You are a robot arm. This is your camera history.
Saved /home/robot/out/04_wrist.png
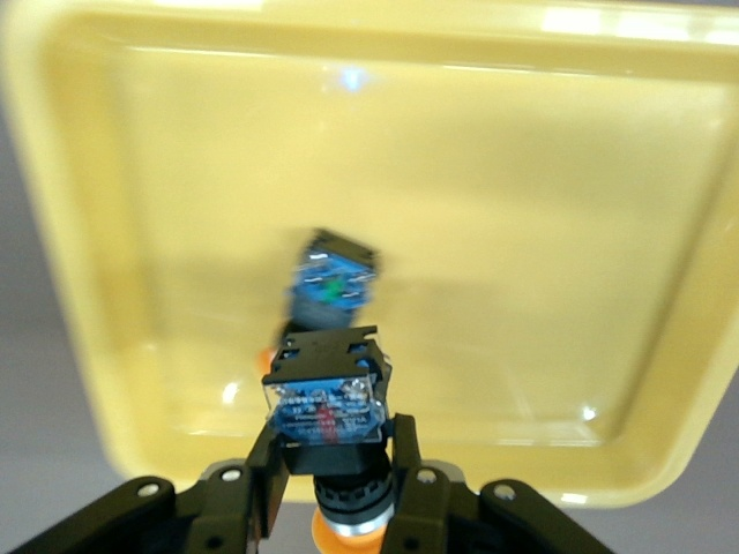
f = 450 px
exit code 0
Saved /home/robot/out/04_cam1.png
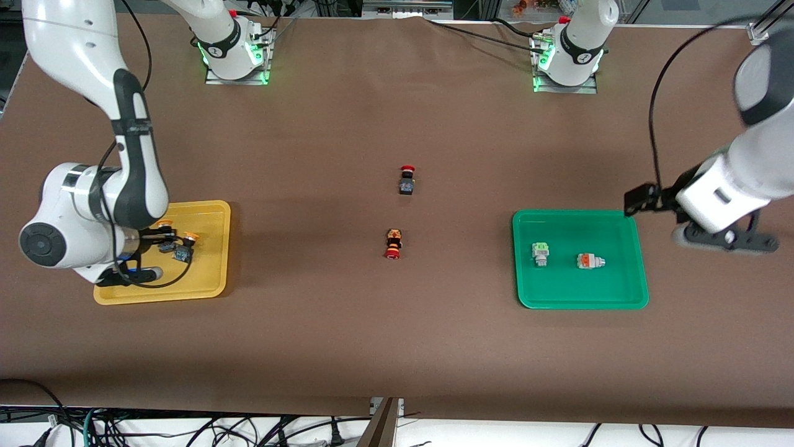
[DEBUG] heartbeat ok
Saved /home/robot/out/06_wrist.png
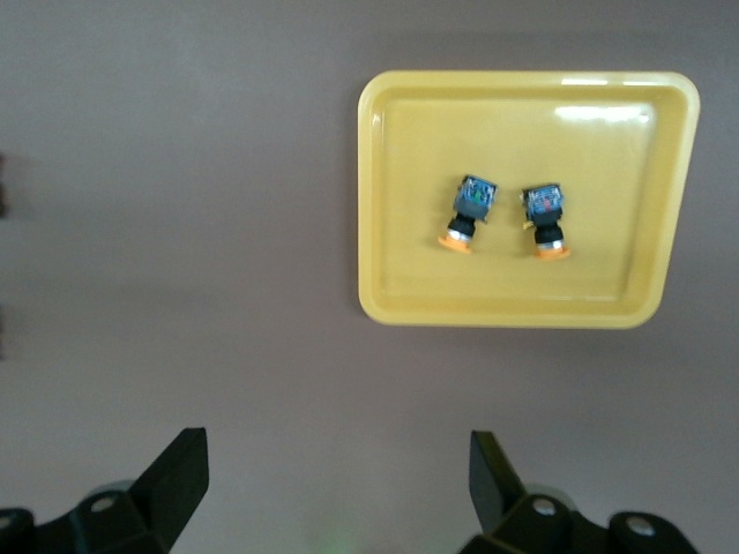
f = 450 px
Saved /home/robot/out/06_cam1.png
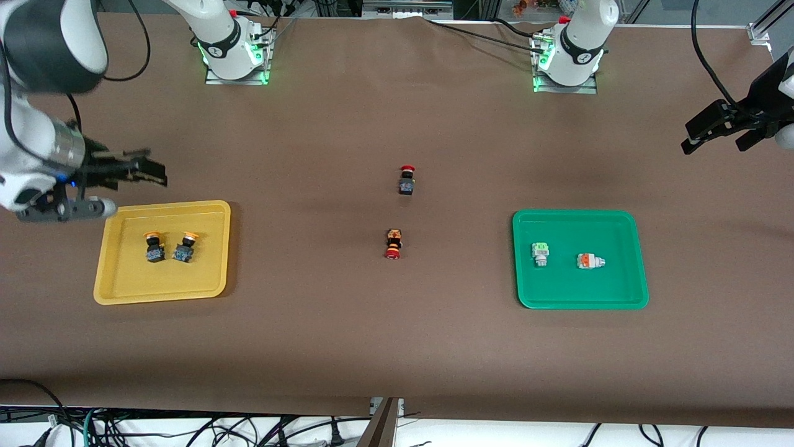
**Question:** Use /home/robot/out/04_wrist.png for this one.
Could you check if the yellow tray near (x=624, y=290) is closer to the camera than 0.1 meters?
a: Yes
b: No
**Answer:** b

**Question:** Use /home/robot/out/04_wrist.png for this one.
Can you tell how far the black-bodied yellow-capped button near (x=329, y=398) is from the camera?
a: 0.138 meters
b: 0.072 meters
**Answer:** a

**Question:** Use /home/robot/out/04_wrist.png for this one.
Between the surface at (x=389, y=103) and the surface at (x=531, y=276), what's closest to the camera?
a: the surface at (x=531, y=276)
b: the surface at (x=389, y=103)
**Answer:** b

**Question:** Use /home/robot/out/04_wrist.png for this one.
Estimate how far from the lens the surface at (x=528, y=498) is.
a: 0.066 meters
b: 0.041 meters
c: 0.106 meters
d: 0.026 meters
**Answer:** c

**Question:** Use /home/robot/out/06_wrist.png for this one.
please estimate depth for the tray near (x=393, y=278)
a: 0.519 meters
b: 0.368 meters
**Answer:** a

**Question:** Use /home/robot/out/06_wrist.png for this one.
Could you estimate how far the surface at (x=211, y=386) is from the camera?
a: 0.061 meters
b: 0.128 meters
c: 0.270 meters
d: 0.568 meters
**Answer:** d

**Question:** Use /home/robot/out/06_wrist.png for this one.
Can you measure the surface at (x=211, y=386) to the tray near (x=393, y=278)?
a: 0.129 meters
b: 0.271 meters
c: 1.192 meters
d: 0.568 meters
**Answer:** b

